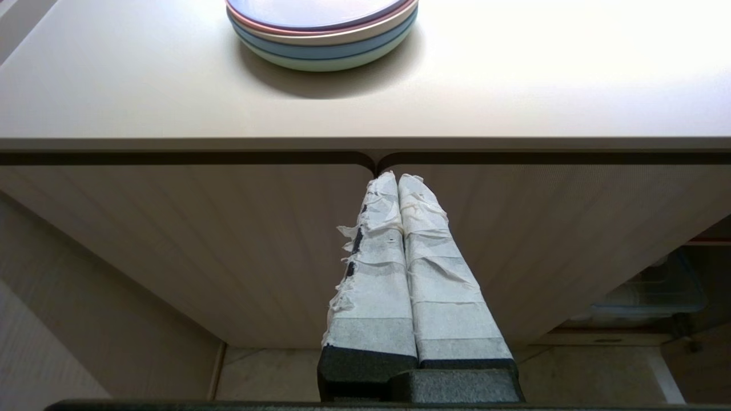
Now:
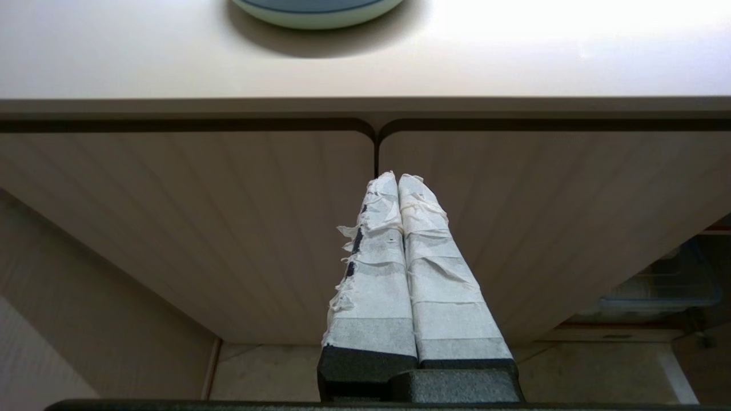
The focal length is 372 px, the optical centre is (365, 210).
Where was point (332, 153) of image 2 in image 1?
[335, 182]
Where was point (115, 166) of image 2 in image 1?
[134, 193]
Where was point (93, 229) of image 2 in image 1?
[109, 245]
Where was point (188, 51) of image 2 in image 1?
[203, 90]
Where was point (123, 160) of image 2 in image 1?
[142, 187]
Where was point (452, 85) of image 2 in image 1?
[444, 125]
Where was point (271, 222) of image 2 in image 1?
[277, 240]
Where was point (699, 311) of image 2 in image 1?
[687, 316]
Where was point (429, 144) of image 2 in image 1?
[424, 175]
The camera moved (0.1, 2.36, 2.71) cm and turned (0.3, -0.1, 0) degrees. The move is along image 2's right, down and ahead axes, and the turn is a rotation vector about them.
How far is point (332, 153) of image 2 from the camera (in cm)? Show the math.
Same point in image 1: (335, 182)
Lens distortion: small
With the camera's turn undone = (335, 182) rotated by (-0.3, 0.1, 0) degrees = (336, 184)
Disparity in y = 184 - 153 = 31 px
Pixels from centre = 184 - 210 = -26 px
Depth = (focal length · move down - pixels from centre · move ahead) / disparity = (372 · 2.36 - (-26) · 2.71) / 31 = (877.92 - (-70.46)) / 31 = 948.38 / 31 = 30.6 cm
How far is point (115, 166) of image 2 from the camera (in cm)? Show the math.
Same point in image 1: (134, 193)
Lens distortion: small
With the camera's turn undone = (134, 193) rotated by (-0.3, 0.1, 0) degrees = (135, 195)
Disparity in y = 195 - 166 = 29 px
Pixels from centre = 195 - 210 = -15 px
Depth = (focal length · move down - pixels from centre · move ahead) / disparity = (372 · 2.36 - (-15) · 2.71) / 29 = (877.92 - (-40.65)) / 29 = 918.57 / 29 = 31.7 cm
